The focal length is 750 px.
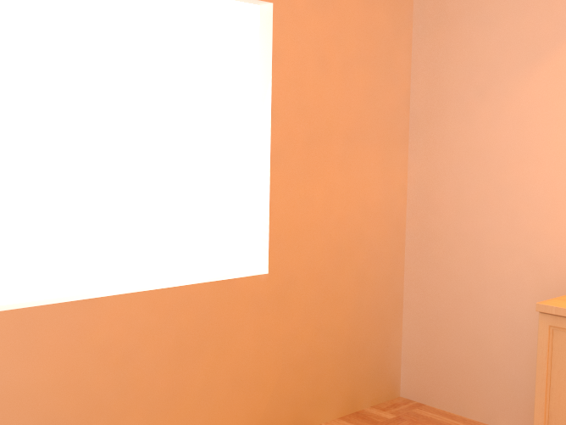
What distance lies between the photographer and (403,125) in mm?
4529

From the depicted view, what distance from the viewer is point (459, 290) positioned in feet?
14.3

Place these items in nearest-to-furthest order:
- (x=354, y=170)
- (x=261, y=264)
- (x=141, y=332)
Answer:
1. (x=141, y=332)
2. (x=261, y=264)
3. (x=354, y=170)

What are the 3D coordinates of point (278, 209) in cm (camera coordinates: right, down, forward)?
(-2, -2, 386)

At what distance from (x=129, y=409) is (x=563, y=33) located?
2.81 meters

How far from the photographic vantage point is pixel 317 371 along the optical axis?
4169 mm

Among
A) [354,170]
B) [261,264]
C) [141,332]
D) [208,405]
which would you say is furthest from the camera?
[354,170]

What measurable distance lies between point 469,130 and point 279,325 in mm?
1544

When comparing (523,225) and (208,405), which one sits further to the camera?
(523,225)

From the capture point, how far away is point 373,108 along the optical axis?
4319 mm

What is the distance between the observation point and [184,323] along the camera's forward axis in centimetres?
351

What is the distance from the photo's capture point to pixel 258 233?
153 inches

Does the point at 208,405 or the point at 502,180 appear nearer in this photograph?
the point at 208,405

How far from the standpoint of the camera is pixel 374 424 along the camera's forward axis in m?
4.23

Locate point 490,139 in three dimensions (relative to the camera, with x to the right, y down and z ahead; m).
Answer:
(1.15, -0.40, 4.17)

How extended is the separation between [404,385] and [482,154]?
152cm

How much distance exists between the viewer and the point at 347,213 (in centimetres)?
424

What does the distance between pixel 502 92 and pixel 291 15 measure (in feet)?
4.06

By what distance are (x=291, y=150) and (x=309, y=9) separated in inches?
29.1

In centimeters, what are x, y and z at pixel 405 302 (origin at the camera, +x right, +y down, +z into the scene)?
(76, 56, 465)

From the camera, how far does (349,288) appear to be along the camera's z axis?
430 centimetres

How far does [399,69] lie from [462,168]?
697 mm

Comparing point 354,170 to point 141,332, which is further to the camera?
point 354,170
